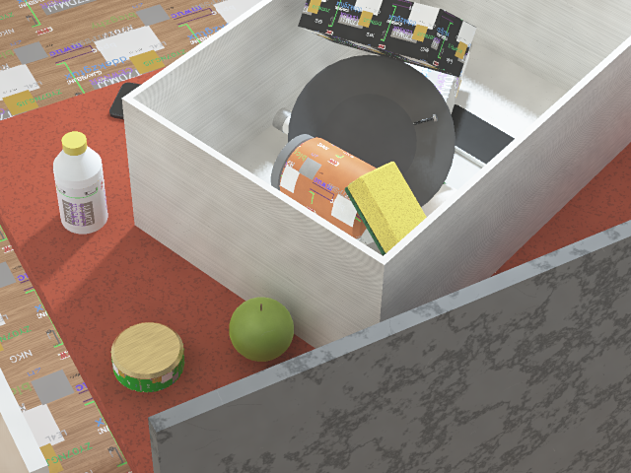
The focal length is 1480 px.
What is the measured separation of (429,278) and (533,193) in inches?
8.62

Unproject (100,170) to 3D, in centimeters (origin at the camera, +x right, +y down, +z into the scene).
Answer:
(-27.0, -8.2, 185.4)

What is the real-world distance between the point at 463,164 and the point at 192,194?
42.0 centimetres

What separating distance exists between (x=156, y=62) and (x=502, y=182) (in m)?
1.586

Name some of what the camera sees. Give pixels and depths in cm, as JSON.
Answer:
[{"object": "bottle", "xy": [80, 185], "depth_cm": 184.3}, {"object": "plate", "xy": [381, 118], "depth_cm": 187.9}]

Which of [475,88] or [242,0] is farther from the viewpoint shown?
[242,0]

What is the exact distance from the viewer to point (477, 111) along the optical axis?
207.7 centimetres

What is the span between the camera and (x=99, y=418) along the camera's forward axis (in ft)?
8.368

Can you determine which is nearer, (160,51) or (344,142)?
(344,142)

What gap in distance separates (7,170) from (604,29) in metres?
0.826

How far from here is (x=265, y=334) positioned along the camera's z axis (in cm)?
172.3

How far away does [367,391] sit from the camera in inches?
62.33

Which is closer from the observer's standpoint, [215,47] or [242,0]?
[215,47]

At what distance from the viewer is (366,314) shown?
1.668 metres

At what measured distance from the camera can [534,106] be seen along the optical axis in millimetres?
2086

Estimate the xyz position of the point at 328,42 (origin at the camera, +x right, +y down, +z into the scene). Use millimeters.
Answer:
(19, -270, 2059)

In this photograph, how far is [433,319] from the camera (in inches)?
61.04

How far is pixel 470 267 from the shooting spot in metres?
1.799
